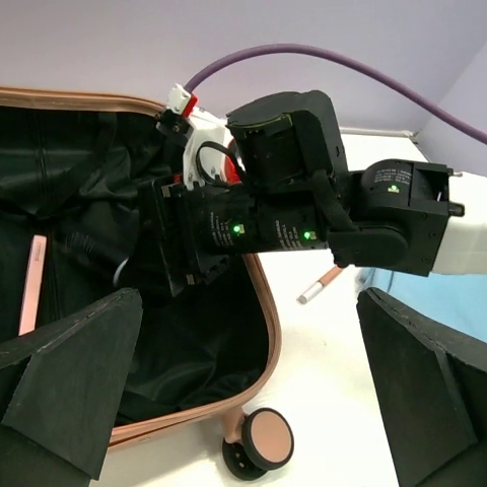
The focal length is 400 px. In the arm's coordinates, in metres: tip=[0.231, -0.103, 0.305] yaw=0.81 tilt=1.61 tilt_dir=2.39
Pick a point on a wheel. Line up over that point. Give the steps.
Wheel: at (267, 435)
Going straight down, the gripper lands at: (156, 472)
Offset right in the picture ≈ 0.093 m
Offset up in the picture ≈ 0.027 m
Picture right, in the arm's axes = (cos(yaw), sin(yaw)) = (cos(0.81), sin(0.81)) = (0.689, 0.724)
Picture up, in the arm's axes = (-sin(yaw), cos(yaw)) = (-0.724, 0.689)
Move = offset right * picture right + offset up * picture up = 0.093 * (0.689, 0.724) + 0.027 * (-0.724, 0.689) = (0.045, 0.086) m
Goal = tip + move = (0.231, -0.103) + (0.045, 0.086) = (0.276, -0.017) m
Length of the move = sqrt(0.045^2 + 0.086^2) = 0.097 m
Lined up to begin with (within 0.02 m)? 0.097 >= 0.02, so no
